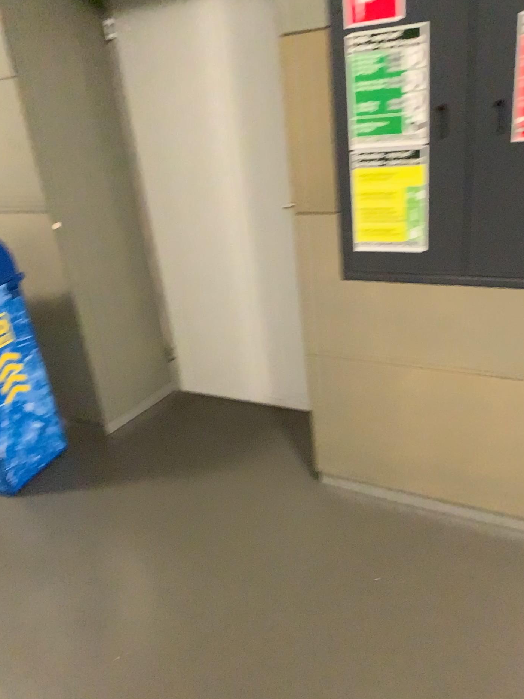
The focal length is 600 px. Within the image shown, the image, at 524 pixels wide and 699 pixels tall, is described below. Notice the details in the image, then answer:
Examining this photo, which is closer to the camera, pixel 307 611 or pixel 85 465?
pixel 307 611

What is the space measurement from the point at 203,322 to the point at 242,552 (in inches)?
49.8

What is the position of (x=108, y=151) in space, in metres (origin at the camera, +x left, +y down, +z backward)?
(0.67, -0.86, -2.58)

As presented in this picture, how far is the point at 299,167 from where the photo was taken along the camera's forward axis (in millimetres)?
2056

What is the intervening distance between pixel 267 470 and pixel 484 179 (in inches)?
56.2

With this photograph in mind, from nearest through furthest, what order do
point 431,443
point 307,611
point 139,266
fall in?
1. point 307,611
2. point 431,443
3. point 139,266

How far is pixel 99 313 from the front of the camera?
2687 millimetres

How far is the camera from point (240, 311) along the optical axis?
112 inches

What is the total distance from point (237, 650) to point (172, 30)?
229 cm

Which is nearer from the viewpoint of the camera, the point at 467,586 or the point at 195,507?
the point at 467,586

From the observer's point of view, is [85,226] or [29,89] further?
[85,226]

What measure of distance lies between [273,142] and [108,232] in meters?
0.84

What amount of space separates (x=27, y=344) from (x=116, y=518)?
31.9 inches

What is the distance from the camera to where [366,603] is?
1.81 m

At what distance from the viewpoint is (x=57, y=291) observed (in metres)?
2.63

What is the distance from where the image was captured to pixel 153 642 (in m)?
1.77

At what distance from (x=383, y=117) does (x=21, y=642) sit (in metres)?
1.89

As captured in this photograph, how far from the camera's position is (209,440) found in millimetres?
2748

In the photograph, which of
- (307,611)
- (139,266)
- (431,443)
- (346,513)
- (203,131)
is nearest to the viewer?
(307,611)

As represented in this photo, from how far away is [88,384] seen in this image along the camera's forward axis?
9.22 feet

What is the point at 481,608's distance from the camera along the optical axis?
5.74 ft

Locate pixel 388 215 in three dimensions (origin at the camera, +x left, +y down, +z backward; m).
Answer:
(-0.38, -0.40, -1.78)

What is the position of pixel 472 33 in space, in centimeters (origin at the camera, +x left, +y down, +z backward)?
(-53, -79, -148)
